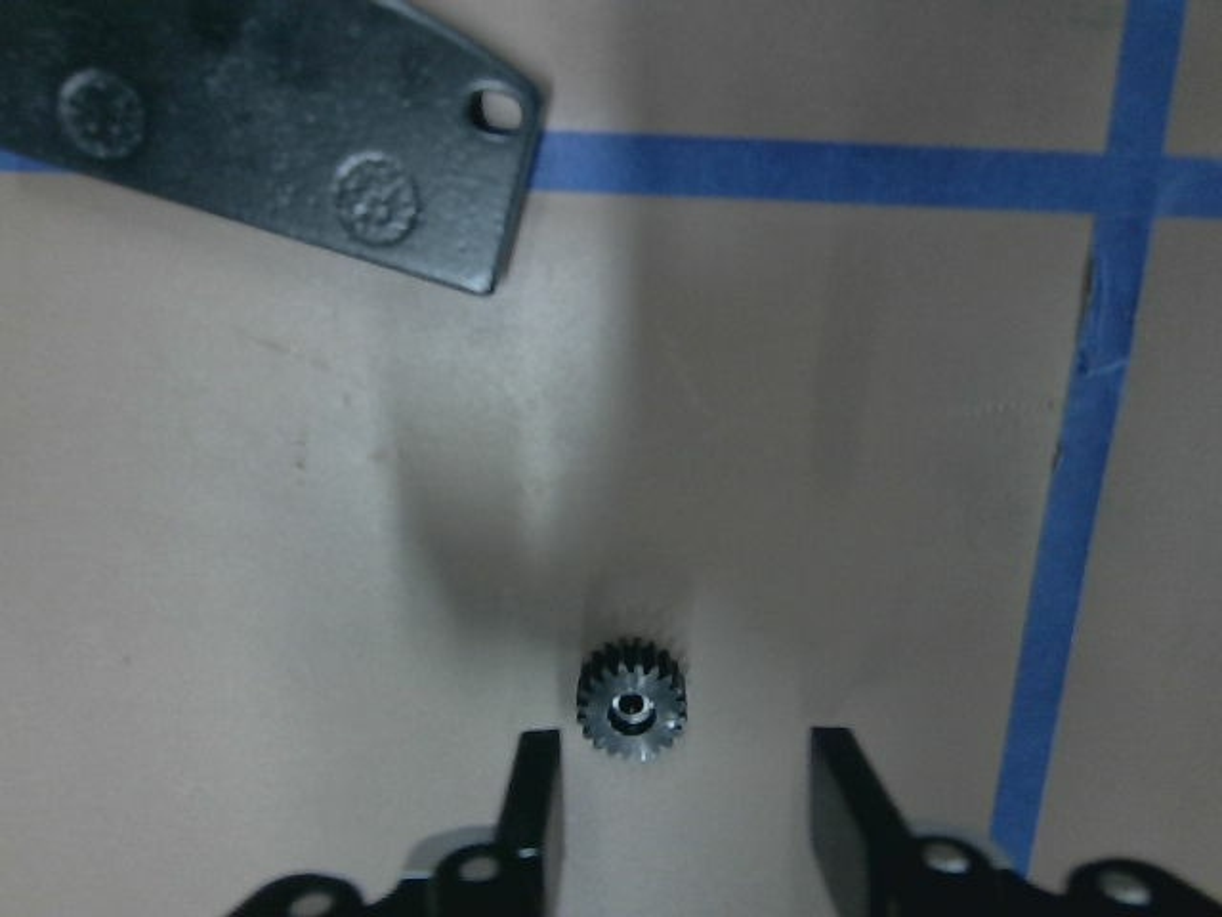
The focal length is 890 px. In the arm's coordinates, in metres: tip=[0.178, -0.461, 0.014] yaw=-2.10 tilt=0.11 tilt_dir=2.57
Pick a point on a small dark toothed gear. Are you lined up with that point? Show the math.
Small dark toothed gear: at (631, 686)
Where the gripper would land: (680, 742)
Error right in the image ≈ -0.009 m
Error up in the image ≈ 0.011 m
Image right, in the arm's axes = (cos(yaw), sin(yaw)) = (cos(-2.10), sin(-2.10)) = (-0.505, -0.863)
Image up, in the arm's axes = (-sin(yaw), cos(yaw)) = (0.863, -0.505)
Move = error right * image right + error up * image up = -0.009 * (-0.505, -0.863) + 0.011 * (0.863, -0.505) = (0.014, 0.002) m
New position = tip + move = (0.178, -0.461) + (0.014, 0.002) = (0.192, -0.459) m
Length of the move = sqrt(0.014^2 + 0.002^2) = 0.014 m
Lined up (within 0.02 m)? 0.014 < 0.02, so yes
